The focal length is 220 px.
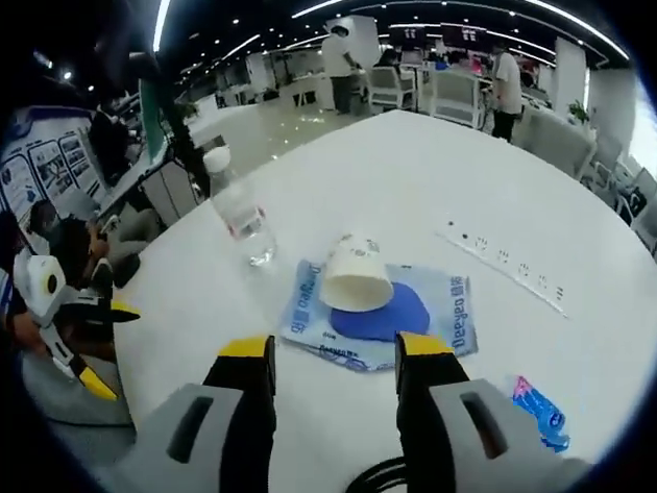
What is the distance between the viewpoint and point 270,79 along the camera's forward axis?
407.9 centimetres

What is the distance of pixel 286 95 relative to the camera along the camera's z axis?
4344mm

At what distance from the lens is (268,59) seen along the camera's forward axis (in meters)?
3.708

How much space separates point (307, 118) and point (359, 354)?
4.076 meters

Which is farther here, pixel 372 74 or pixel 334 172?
pixel 372 74

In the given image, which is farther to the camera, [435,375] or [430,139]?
[430,139]

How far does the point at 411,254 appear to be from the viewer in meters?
0.291

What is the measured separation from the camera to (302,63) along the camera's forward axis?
370.7 cm

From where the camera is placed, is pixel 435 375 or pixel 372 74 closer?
pixel 435 375

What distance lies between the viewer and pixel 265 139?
1.790 m

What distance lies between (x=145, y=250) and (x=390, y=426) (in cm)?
59.1

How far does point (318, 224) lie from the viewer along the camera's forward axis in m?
0.361

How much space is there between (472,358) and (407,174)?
0.367 metres

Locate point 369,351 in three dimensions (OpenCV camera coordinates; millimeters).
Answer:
(42, 109, 207)

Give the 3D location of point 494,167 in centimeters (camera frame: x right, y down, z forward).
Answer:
(41.8, -19.9, 41.3)

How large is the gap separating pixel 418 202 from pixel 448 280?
0.565 ft

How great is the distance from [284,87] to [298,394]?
5.618m

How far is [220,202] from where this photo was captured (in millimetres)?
236

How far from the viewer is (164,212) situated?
4.748ft

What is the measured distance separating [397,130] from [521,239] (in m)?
0.498

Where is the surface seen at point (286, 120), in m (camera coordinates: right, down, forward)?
(-0.808, -2.374, 3.621)

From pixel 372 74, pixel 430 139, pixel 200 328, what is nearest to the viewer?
pixel 200 328

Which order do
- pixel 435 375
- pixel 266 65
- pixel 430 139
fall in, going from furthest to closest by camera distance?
1. pixel 266 65
2. pixel 430 139
3. pixel 435 375
